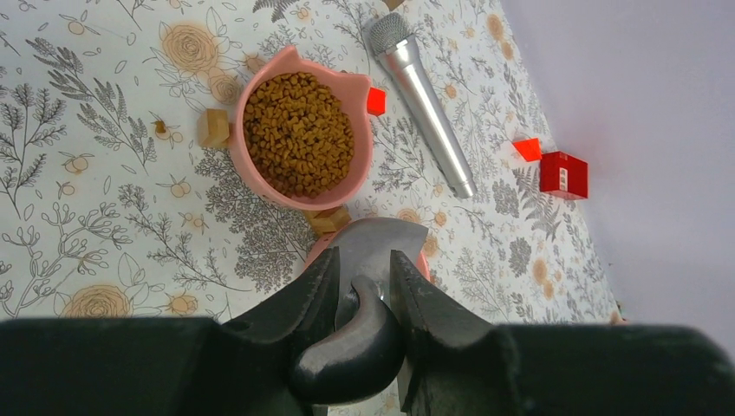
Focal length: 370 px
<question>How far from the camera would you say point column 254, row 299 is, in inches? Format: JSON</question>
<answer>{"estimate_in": 13.1}</answer>
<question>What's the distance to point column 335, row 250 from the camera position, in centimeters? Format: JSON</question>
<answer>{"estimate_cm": 14.4}</answer>
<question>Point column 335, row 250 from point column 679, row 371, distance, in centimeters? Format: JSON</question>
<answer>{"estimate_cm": 11.9}</answer>
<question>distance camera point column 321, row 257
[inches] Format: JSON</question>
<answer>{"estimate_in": 5.2}</answer>
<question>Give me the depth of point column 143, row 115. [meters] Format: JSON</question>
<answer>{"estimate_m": 0.290}</answer>
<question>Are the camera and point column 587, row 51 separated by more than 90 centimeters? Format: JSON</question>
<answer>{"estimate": false}</answer>
